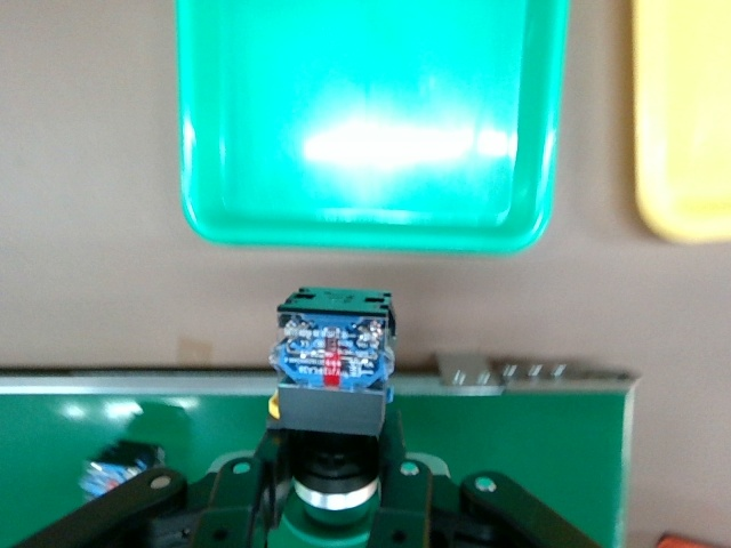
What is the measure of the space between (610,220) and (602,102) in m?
0.081

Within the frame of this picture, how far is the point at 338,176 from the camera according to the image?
321 millimetres

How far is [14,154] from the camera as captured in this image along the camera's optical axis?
0.344 m

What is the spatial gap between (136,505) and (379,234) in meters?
0.228

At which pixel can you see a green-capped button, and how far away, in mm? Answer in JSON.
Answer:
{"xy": [331, 364], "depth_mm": 131}

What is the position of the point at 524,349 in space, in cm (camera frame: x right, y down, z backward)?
(11.6, 5.5, -32.9)

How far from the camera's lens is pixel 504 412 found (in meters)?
0.266

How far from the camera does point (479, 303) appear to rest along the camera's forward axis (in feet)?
1.072

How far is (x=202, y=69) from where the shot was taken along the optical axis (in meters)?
0.303

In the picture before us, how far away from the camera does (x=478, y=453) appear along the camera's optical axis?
271mm

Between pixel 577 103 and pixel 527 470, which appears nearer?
pixel 527 470

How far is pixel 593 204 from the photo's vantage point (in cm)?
30.8

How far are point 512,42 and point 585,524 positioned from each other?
1.043ft

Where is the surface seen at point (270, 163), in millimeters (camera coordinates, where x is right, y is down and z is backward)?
(-72, -83, -325)

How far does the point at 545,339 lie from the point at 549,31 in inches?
8.21

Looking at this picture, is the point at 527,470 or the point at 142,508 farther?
the point at 527,470

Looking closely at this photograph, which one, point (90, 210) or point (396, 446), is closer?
point (396, 446)

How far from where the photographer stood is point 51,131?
0.338 m
